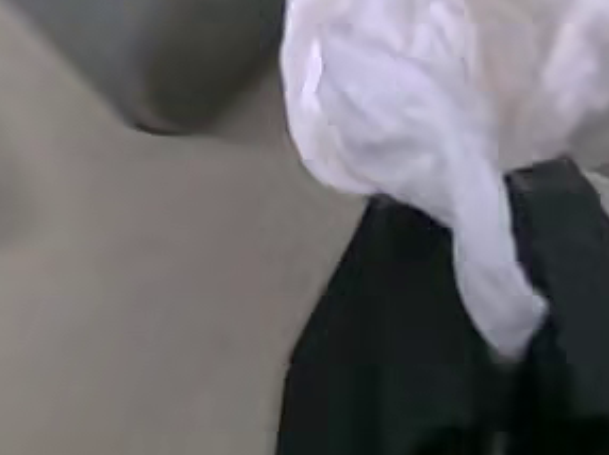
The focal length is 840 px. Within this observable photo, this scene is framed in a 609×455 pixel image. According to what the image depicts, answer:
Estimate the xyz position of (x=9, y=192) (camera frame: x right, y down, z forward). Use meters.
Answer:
(-0.047, -0.006, 0.140)

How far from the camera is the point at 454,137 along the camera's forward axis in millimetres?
68

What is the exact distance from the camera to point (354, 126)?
0.073m

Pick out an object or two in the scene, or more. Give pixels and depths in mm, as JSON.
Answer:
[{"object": "crumpled white paper wad", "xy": [537, 52], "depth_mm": 77}]

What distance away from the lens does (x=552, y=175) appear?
74 mm

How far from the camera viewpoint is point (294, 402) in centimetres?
6.3

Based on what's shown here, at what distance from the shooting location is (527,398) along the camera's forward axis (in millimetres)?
63

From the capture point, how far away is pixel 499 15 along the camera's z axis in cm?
7.6

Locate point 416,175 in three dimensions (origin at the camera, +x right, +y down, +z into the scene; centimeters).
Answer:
(0.9, -0.4, 7.0)

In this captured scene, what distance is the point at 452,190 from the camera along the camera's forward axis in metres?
0.068

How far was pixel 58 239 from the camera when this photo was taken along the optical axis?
13.5 cm
